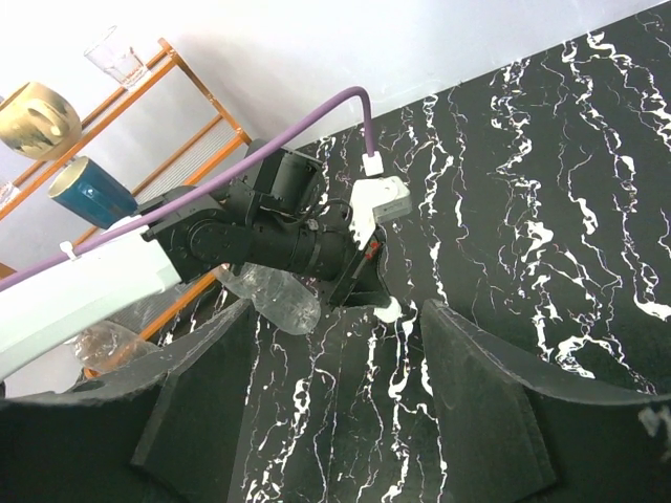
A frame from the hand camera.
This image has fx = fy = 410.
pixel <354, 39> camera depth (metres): 0.666
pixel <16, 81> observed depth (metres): 0.771
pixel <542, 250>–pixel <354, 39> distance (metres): 0.452
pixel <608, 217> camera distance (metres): 0.448
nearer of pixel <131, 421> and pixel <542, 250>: pixel <131, 421>
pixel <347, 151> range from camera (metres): 0.766
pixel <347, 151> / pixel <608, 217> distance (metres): 0.451
